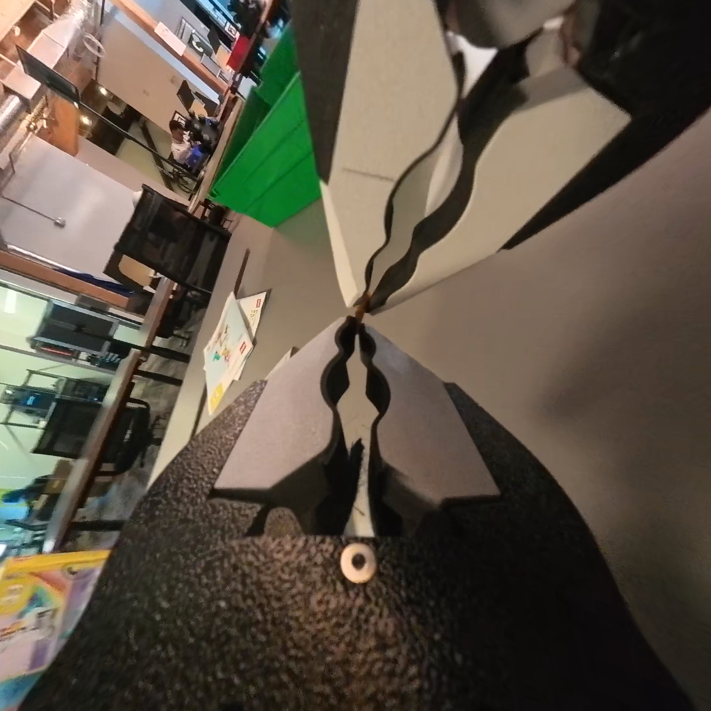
(1) How far is the colourful set box seen at (34,600) located from the grey table seen at (538,346)? (in centimeters)
Solution: 57.7 cm
(2) Does point (24,110) lie farther from the camera than the colourful set box seen at (34,600)? True or false?
Solution: True
(3) which of the black chair seen at (169,238) and the closed booklets seen at (227,352) does the camera see from farther away
Solution: The black chair
(4) Determine whether the tiny gold horn seen at (360,312) is positioned at a distance of less than 10 cm from the camera. True or false?
Solution: False
